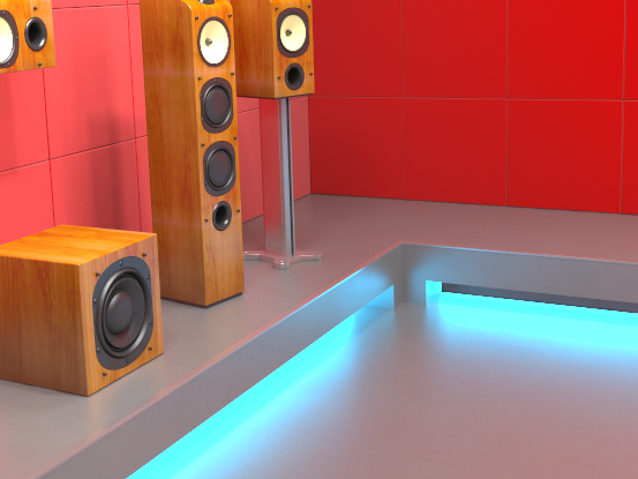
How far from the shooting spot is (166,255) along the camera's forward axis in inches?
136

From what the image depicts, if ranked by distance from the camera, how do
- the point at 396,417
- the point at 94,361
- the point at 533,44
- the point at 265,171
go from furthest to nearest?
the point at 533,44
the point at 265,171
the point at 396,417
the point at 94,361

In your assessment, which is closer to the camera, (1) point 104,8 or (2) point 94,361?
(2) point 94,361

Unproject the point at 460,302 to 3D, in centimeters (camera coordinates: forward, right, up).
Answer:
(424, 57, -25)

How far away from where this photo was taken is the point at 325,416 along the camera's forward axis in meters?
3.16

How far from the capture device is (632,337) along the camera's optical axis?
12.5 ft

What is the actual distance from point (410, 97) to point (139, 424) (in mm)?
2726

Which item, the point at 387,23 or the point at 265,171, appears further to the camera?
the point at 387,23

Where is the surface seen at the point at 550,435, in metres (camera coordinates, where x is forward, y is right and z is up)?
(3.02, 0.65, -0.55)

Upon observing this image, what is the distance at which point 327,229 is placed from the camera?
176 inches

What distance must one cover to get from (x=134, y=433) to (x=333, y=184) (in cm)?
276

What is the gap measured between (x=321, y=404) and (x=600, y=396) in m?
0.86

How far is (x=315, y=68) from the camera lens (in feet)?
16.6

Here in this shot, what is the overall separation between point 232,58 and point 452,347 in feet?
4.26

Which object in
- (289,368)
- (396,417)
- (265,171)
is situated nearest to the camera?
(396,417)

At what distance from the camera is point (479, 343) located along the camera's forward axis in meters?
3.77

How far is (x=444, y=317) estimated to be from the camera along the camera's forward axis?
4058mm

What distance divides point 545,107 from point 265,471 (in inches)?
97.6

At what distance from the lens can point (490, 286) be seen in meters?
4.09

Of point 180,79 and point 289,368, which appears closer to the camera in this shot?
point 180,79

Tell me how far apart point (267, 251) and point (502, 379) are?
1.06 m

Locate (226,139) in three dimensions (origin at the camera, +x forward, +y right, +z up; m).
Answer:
(3.37, -0.31, 0.33)

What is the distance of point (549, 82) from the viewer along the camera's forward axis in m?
4.60
